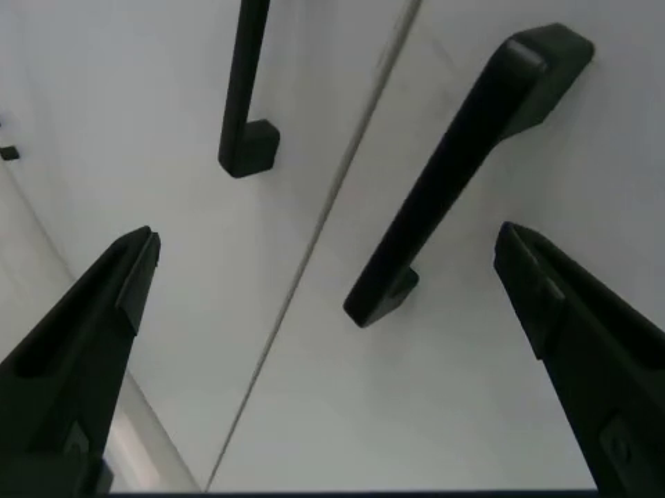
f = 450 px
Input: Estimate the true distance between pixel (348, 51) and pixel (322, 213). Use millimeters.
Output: Roughly 64mm.
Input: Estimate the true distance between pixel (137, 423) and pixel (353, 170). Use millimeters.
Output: Roughly 610mm.
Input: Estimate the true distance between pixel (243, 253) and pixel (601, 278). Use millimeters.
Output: Roughly 176mm.
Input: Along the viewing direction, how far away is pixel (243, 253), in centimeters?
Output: The camera is 24.7cm from pixel (243, 253).
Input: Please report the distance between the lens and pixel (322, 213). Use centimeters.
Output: About 18.5cm.
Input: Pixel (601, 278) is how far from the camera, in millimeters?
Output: 115mm, roughly.
